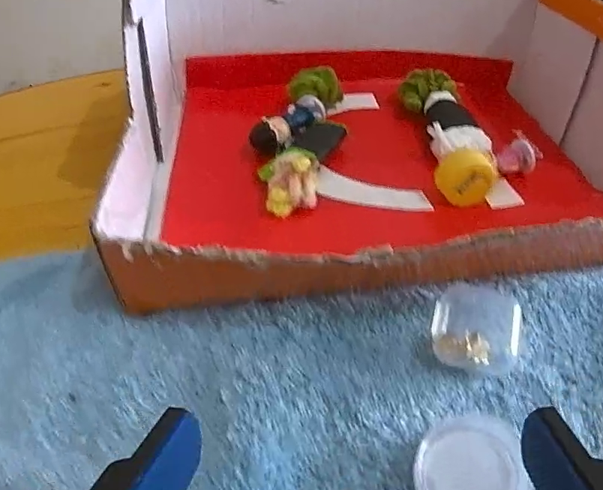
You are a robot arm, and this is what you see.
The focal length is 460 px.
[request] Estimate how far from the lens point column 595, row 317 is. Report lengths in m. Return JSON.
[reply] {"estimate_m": 0.179}
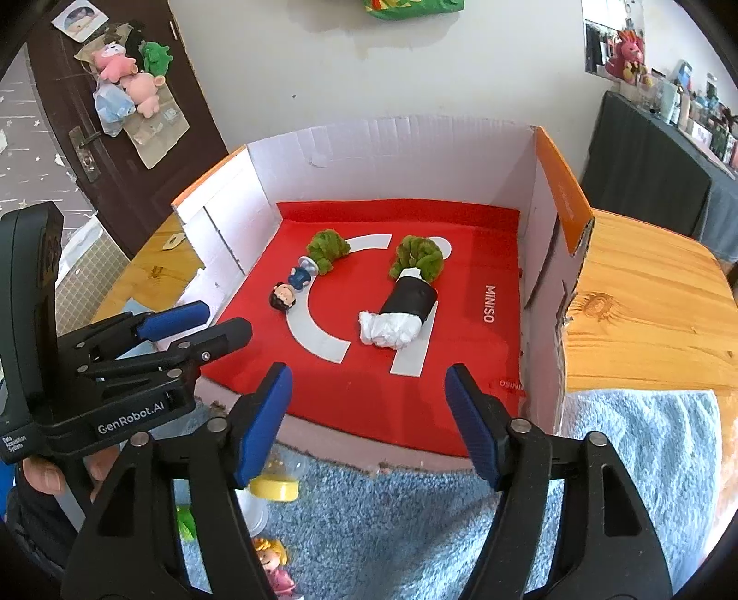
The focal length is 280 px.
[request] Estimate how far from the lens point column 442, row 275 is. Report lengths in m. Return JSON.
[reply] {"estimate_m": 0.224}
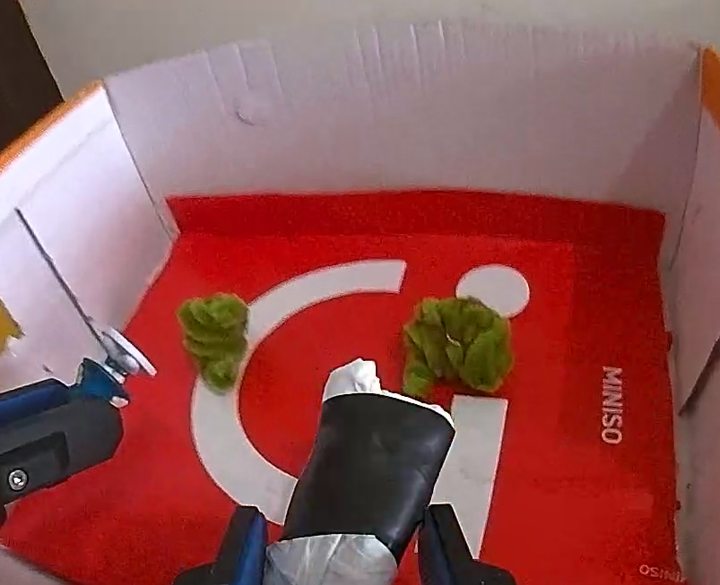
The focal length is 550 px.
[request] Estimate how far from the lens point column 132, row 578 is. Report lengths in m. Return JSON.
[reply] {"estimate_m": 0.162}
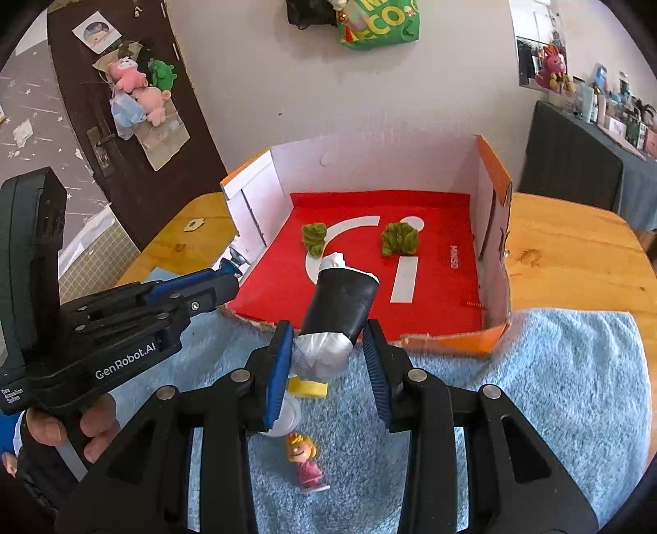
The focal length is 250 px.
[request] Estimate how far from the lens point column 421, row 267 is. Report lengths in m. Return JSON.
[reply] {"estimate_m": 0.246}
